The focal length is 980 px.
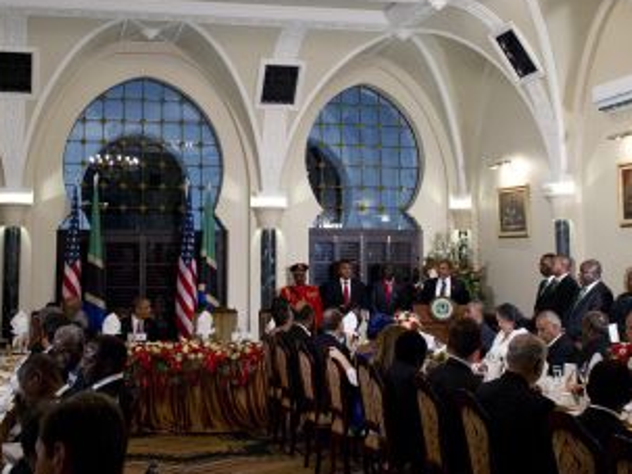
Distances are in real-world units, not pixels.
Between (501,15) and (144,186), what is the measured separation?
613cm

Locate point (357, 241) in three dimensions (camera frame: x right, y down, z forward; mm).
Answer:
(671, 59, 16400)

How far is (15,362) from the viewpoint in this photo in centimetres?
966

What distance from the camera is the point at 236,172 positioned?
15.8m

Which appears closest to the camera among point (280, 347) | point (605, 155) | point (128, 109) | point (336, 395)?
point (336, 395)

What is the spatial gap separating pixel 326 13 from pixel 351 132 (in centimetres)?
310

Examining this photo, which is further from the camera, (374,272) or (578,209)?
(374,272)

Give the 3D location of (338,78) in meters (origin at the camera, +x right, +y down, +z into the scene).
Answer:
(0.38, -2.61, 16.15)

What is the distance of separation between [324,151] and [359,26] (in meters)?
2.82

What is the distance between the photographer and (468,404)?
208 inches

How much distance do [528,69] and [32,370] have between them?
33.5 ft

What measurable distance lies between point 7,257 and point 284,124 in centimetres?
465

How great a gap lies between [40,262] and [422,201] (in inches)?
250

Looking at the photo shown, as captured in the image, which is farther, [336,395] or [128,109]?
[128,109]

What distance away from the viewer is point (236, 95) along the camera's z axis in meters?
15.2

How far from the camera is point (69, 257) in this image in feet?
47.9

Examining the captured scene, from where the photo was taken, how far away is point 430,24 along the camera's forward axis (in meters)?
14.1

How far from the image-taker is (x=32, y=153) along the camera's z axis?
14594 mm

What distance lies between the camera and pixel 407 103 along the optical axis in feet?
55.0

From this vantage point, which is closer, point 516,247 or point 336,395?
point 336,395

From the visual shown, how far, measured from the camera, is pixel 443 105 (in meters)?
16.5

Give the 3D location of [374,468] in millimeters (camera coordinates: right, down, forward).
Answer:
(492, 2005, 8884)

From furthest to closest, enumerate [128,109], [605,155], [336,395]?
[128,109] > [605,155] > [336,395]
